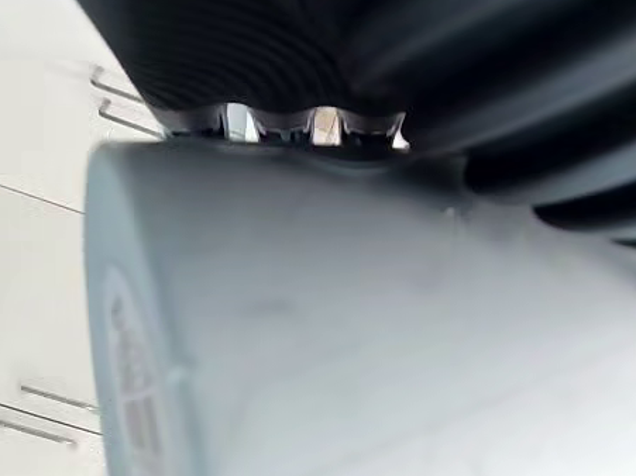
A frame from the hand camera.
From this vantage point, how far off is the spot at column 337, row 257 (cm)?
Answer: 6.7
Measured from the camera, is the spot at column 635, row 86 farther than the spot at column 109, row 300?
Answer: nope
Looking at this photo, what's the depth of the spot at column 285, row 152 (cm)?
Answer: 7.7
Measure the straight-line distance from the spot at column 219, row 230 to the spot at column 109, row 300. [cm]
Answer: 3.6
